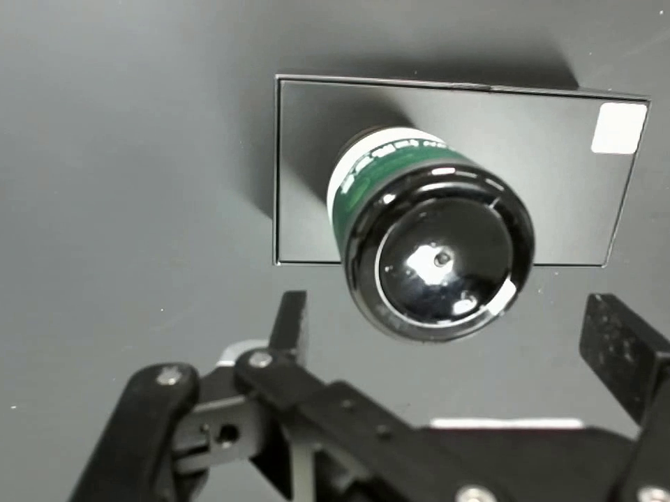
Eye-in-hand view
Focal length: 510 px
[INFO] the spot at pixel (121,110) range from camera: 325 mm
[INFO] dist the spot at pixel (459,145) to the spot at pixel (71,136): 238 mm
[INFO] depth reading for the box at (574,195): 288 mm
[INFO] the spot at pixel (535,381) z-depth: 429 mm
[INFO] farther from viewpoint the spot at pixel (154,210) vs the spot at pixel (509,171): The spot at pixel (154,210)
